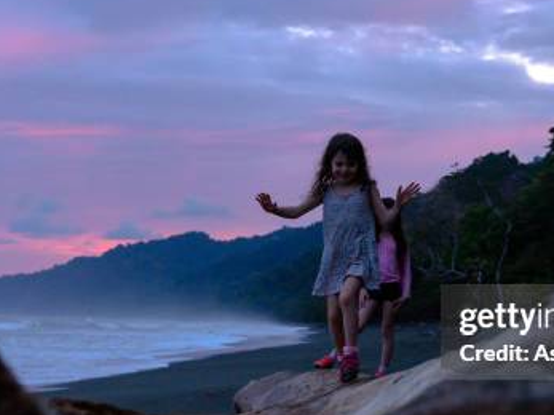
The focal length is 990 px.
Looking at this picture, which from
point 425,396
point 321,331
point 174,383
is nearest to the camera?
point 425,396

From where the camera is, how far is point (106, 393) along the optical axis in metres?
12.1

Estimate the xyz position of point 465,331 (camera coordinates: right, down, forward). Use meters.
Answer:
(1.19, 0.78, 6.15)

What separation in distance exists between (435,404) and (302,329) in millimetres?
34602

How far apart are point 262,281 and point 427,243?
89.8 ft

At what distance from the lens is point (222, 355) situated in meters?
19.7

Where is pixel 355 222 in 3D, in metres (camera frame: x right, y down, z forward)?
(0.53, 0.10, 6.72)

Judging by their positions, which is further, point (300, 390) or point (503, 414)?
point (300, 390)

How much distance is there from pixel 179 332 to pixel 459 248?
1008 centimetres

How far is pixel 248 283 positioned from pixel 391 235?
60.6 meters

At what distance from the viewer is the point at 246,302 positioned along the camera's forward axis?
202 feet

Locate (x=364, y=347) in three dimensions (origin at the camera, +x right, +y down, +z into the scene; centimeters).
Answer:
(178, 284, 1991)

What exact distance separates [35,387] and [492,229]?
874 inches

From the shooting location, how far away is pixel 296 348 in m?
21.6

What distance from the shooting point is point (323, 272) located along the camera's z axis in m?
6.75

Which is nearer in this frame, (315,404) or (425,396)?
(425,396)

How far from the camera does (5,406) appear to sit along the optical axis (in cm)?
242

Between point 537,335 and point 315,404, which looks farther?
point 315,404

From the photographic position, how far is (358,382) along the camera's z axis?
6.39 metres

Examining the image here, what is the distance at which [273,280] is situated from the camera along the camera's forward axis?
6298cm

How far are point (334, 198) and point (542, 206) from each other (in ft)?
93.2

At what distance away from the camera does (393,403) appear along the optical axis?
16.5 feet

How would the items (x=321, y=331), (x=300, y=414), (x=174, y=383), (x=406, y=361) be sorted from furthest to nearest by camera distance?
(x=321, y=331), (x=406, y=361), (x=174, y=383), (x=300, y=414)
